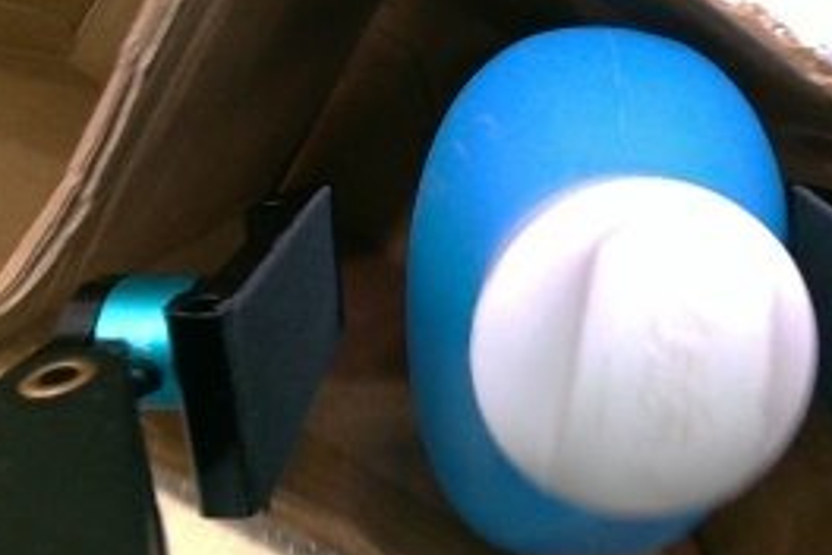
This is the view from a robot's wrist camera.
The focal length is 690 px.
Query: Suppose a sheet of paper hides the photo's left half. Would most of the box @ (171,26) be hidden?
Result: Yes
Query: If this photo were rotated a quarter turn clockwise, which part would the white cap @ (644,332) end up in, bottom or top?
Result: Bottom
